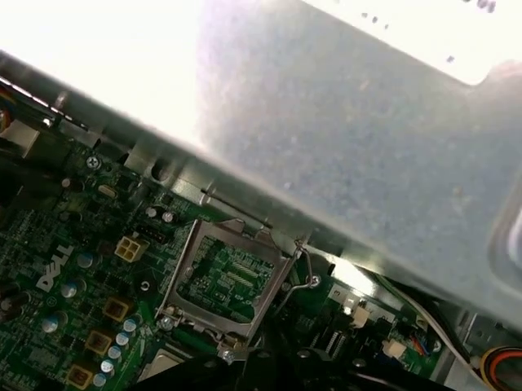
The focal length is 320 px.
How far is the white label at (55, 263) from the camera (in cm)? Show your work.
True size ≈ 2.5 cm
Edge pixels: (41, 289), (65, 248)
Apparent size = √((65 - 41)² + (289 - 248)²) = 48 px
Distance = focal length · true size / apparent size = 320 · 2.5 / 48 = 16.7 cm
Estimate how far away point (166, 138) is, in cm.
3.2
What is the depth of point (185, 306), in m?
0.168
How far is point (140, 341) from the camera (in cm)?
16.6
